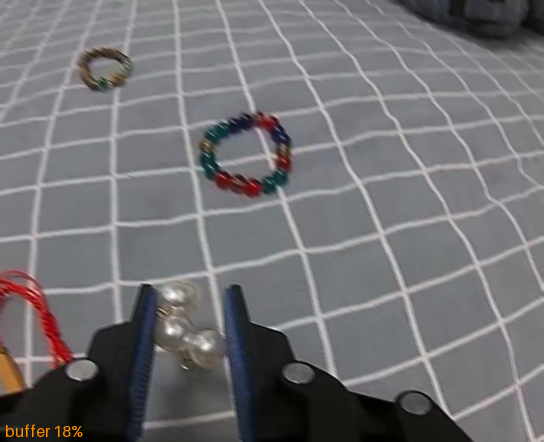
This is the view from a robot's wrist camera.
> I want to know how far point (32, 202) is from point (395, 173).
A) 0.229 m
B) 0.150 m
A
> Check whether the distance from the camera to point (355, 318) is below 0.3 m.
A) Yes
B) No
A
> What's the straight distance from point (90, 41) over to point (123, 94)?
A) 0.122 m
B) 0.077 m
A
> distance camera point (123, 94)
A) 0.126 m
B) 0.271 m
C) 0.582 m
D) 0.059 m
B
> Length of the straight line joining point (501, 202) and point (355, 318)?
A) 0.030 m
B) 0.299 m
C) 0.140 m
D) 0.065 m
C
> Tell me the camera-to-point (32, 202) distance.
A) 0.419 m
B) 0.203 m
B
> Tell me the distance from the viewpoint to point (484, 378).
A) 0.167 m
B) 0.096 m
A
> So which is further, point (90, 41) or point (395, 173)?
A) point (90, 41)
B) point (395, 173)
A
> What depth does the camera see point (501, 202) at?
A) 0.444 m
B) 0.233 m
B
